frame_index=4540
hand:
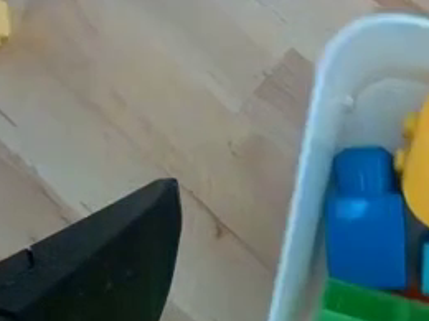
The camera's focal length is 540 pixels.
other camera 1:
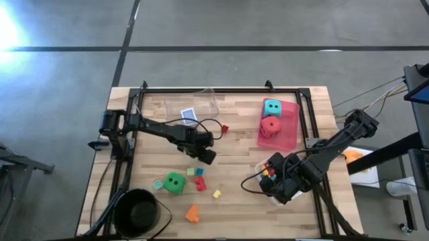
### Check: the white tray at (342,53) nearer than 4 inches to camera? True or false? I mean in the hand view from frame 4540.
false

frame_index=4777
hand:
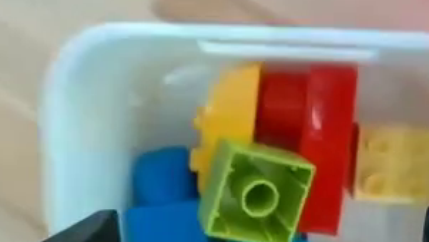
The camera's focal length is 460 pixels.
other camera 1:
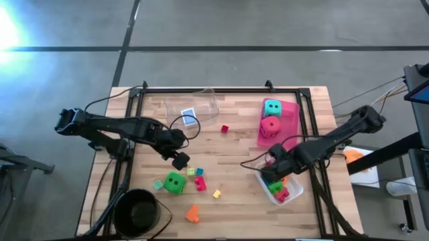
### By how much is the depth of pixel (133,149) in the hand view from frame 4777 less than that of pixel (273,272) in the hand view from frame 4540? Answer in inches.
2.1 inches

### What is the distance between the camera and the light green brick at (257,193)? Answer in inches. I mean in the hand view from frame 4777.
6.5 inches

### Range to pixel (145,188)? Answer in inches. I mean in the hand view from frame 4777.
7.5 inches

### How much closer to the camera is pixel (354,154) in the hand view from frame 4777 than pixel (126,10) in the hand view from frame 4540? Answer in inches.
4.1 inches

